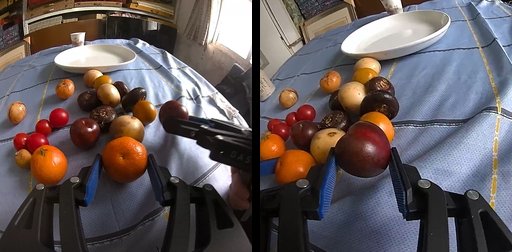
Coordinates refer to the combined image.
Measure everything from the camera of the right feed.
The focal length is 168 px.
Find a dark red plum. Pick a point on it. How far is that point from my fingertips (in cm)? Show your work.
Where the fingertips would meet: pixel (365, 155), depth ≈ 12.9 cm
Dark red plum: pixel (364, 148), depth ≈ 10.3 cm
Forward = object depth − fingertip depth = 10.3 − 12.9 = -2.6 cm
Right of the fingertips ≈ -0.1 cm
Down from the fingertips ≈ -1.2 cm
Total distance = √(forward² + right² + down²) = √((-2.6)² + (-0.1)² + (-1.2)²) = 2.9 cm
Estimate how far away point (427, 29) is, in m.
0.345
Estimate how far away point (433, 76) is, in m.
0.225
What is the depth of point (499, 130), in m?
0.122
